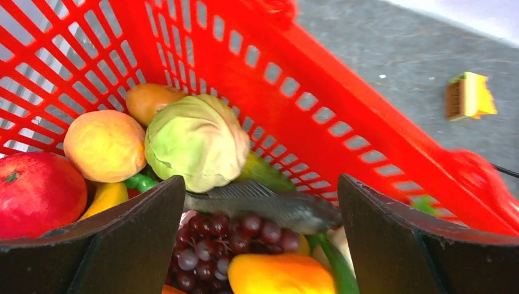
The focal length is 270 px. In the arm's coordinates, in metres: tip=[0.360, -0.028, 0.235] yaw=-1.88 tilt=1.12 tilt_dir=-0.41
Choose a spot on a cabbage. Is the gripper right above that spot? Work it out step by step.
Cabbage: at (197, 141)
Going straight down, the gripper lands at: (237, 194)
Error right in the image ≈ -0.039 m
Error up in the image ≈ 0.040 m
Image right, in the arm's axes = (cos(yaw), sin(yaw)) = (cos(-1.88), sin(-1.88)) = (-0.304, -0.953)
Image up, in the arm's axes = (-sin(yaw), cos(yaw)) = (0.953, -0.304)
Move = error right × image right + error up × image up = -0.039 × (-0.304, -0.953) + 0.040 × (0.953, -0.304) = (0.050, 0.025) m
Target = tip + move = (0.360, -0.028) + (0.050, 0.025) = (0.410, -0.003) m
Length of the move = √(0.050² + 0.025²) = 0.056 m
Lined up (within 0.02 m)? 0.056 ≥ 0.02, so no
